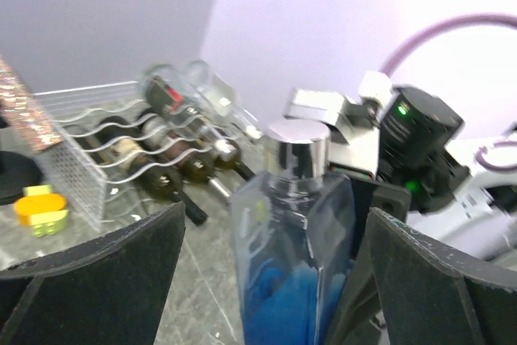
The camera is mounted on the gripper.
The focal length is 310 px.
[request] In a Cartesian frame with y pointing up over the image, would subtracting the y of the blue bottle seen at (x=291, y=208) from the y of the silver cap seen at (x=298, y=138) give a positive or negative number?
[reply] positive
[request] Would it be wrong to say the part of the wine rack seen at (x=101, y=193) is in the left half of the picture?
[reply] no
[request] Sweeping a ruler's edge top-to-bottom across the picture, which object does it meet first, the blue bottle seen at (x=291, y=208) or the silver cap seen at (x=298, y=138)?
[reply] the silver cap
